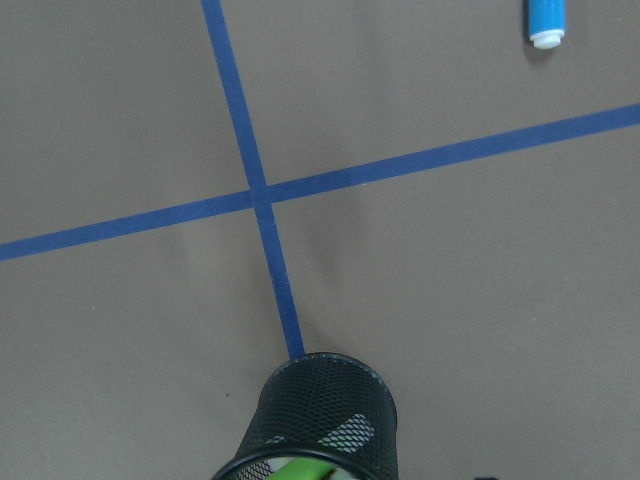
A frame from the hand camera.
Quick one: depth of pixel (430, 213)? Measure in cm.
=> About 24.9 centimetres from the camera.
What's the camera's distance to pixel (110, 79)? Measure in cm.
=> Pixel (110, 79) sits about 25.6 centimetres away.
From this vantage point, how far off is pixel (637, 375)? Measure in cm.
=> Somewhere near 25.1 centimetres.
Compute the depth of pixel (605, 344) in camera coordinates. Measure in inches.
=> That's 9.9 inches.
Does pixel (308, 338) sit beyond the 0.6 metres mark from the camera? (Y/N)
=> N
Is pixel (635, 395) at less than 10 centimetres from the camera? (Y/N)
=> N
